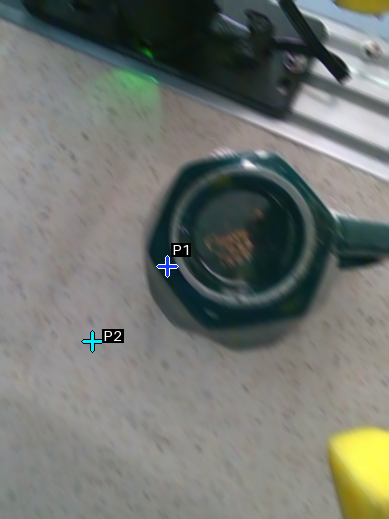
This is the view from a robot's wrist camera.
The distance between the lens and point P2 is 25 cm.
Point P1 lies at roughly 14 cm from the camera.
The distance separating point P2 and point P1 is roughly 13 cm.
